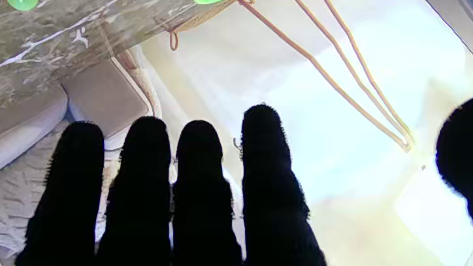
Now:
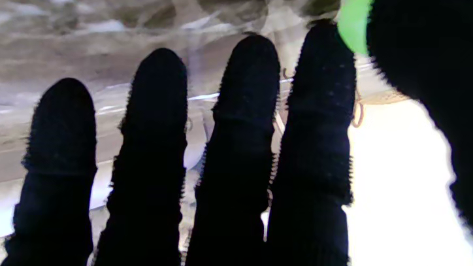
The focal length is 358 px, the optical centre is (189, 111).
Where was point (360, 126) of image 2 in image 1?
[179, 55]
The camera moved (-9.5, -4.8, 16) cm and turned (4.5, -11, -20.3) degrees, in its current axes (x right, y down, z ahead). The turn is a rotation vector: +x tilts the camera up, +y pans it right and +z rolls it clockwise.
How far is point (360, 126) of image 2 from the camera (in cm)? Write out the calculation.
Match in image 1: (179, 55)
Lens distortion: small
Without the rotation = (179, 55) rotated by (-4.5, 11, 20.3) degrees = (262, 94)
Shift in x = 262 − 360 = -98 px
Pixels from centre = 262 − 189 = 73 px
Depth = (focal length × move right − pixels from centre × move ahead) ÷ shift = (358 × (-9.5) − 73 × 16) ÷ (-98) = (-3401 − 1168) ÷ (-98) = -4569 ÷ (-98) = 46.6 cm
